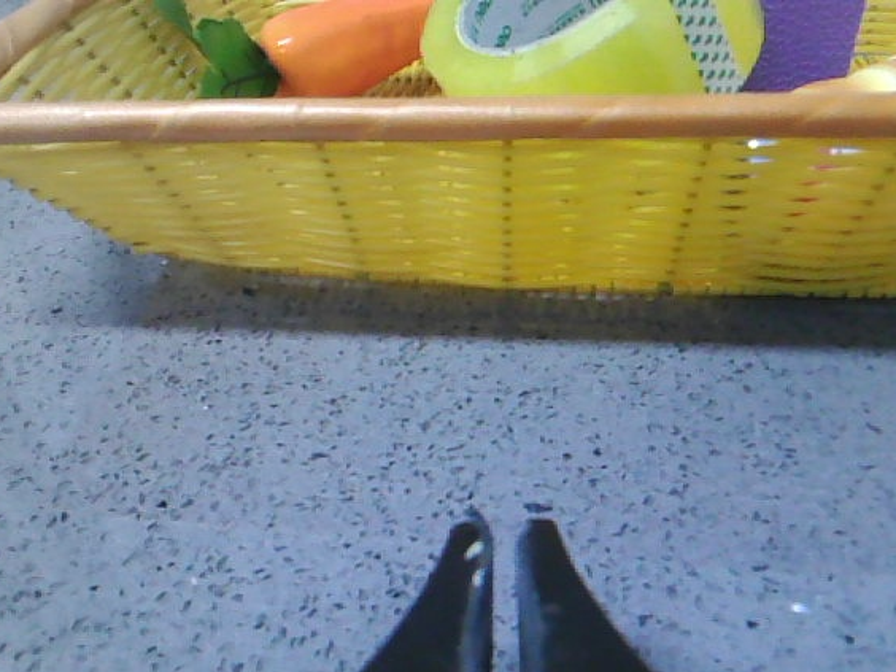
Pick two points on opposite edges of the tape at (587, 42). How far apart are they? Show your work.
Physical span ~ 11.5 cm
Edge pixels: (423, 47), (760, 47)
Apparent span = 760 - 423 = 337 px
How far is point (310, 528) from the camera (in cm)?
17.9
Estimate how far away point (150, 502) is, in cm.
18.6
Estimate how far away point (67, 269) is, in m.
0.262
